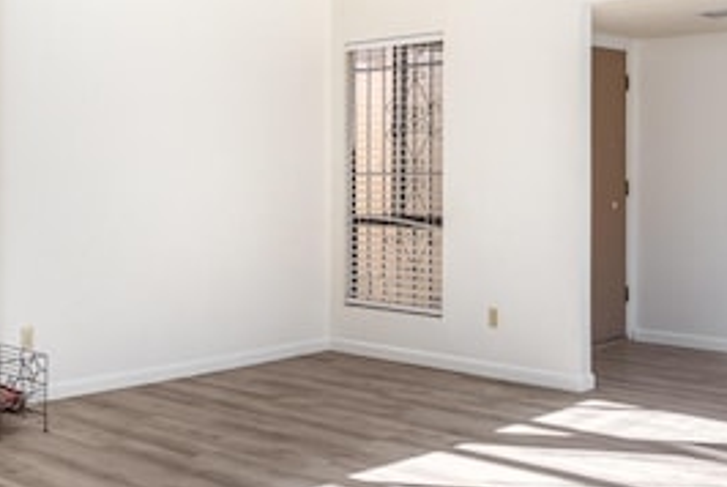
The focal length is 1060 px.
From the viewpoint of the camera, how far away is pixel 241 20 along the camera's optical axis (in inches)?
257

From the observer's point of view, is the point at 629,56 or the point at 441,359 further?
the point at 629,56

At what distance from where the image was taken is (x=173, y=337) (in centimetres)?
613

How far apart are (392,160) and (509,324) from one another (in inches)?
54.9

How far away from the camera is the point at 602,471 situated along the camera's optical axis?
4.36 m

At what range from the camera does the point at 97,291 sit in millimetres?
5662

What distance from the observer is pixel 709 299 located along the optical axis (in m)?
7.74

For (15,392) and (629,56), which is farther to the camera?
(629,56)

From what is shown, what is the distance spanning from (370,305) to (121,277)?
1.89 m

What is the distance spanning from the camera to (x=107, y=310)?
573cm

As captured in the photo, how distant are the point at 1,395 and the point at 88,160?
135 cm

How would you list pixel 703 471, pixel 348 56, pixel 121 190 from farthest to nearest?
1. pixel 348 56
2. pixel 121 190
3. pixel 703 471

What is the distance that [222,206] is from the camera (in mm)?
6446

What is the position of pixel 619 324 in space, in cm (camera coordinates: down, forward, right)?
(61, 807, 187)

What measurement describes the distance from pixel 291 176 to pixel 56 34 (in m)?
1.98

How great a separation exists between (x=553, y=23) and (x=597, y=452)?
2.53m

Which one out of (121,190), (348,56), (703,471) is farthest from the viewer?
(348,56)

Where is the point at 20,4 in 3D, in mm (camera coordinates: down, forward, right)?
(-1200, 5267, -1727)

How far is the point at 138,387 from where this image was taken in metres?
5.83

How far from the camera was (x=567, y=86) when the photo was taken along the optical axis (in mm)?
6041

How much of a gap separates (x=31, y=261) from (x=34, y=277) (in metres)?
0.09

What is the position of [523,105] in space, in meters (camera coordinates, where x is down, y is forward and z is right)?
(-0.78, 6.22, 0.89)

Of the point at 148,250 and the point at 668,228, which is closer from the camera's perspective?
the point at 148,250
